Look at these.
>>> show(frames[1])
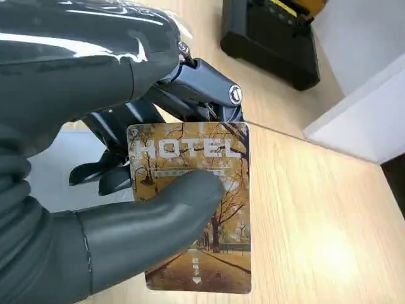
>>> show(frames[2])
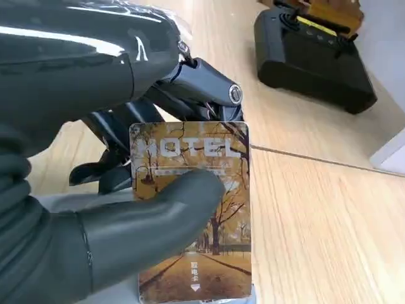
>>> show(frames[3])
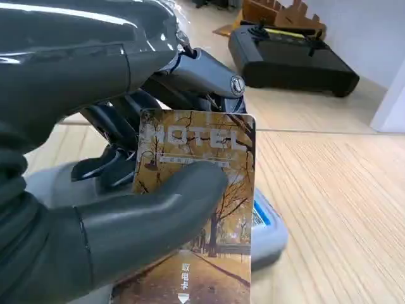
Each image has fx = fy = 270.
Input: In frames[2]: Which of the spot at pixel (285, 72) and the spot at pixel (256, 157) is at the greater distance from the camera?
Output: the spot at pixel (285, 72)
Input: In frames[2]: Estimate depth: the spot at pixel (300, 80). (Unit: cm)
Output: 31.5 centimeters
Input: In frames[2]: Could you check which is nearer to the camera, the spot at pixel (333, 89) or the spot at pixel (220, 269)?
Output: the spot at pixel (220, 269)
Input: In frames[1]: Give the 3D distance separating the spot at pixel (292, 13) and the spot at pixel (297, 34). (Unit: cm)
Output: 3.3 centimeters
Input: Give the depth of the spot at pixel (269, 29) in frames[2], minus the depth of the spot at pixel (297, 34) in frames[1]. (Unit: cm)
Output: -9.1 centimeters
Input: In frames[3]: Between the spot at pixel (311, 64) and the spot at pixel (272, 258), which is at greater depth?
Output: the spot at pixel (311, 64)
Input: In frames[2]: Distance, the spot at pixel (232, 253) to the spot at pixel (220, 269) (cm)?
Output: 0.9 centimeters
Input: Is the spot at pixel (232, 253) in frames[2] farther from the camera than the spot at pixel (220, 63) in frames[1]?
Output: no
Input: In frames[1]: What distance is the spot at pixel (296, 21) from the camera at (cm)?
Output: 42.9 centimeters
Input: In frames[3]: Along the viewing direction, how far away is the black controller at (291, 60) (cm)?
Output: 34.2 centimeters
